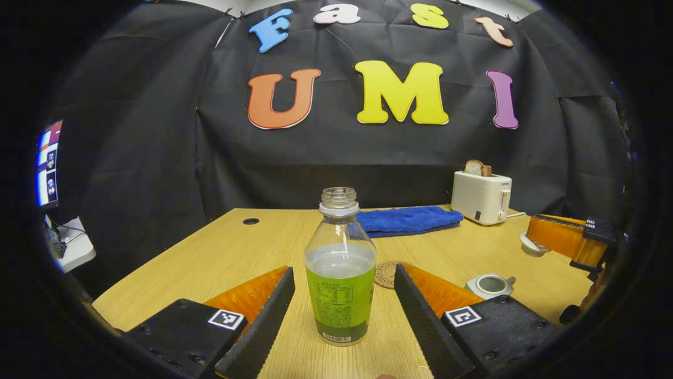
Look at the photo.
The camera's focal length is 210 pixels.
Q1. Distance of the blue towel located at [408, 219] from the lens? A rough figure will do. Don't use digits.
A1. Forty-eight centimetres

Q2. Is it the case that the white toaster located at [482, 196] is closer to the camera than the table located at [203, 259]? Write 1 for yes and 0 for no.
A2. 0

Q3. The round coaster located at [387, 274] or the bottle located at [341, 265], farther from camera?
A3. The round coaster

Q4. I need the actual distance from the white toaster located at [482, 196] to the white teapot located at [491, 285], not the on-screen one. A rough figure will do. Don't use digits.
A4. Thirty-nine centimetres

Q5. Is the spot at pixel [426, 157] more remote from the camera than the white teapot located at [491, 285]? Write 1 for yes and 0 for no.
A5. 1

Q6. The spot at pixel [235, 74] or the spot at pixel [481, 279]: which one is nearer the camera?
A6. The spot at pixel [481, 279]

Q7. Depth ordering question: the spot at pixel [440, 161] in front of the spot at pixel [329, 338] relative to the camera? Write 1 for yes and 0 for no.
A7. 0

